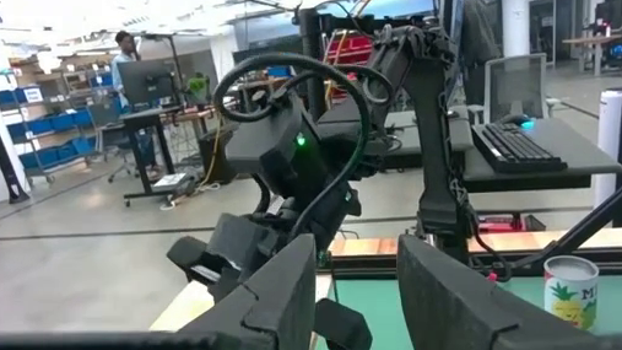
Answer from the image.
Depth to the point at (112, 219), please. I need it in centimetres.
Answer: 408.3
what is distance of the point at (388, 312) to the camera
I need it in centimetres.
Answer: 62.4
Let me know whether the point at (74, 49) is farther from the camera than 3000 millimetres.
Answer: yes
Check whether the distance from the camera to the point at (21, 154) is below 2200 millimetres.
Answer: no
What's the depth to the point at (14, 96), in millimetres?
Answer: 5125
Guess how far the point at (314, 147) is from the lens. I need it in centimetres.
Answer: 33.6
